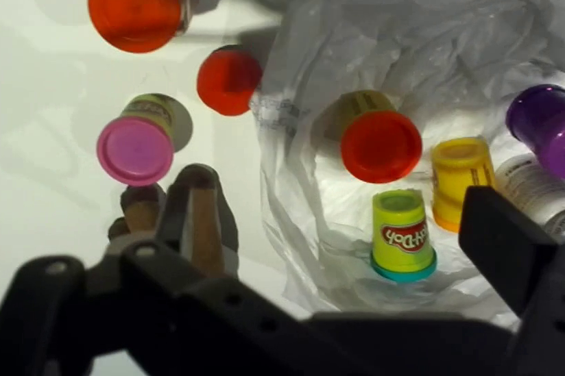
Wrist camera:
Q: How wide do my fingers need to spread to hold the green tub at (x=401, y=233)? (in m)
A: Approximately 0.041 m.
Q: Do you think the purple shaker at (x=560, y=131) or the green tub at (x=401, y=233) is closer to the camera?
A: The purple shaker.
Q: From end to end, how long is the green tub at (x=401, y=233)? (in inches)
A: Approximately 2.8 in.
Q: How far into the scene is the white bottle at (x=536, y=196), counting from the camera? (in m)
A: Approximately 0.329 m.
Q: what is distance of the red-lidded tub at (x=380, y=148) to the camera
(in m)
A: Approximately 0.322 m.
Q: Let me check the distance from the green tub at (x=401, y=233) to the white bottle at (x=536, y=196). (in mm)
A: Approximately 91 mm.
